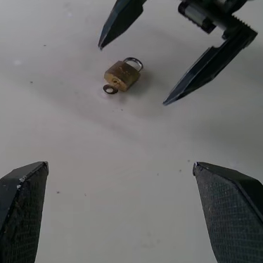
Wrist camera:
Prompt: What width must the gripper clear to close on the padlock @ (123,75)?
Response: 2.4 cm

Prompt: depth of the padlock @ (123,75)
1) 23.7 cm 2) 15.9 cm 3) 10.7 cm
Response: 1)

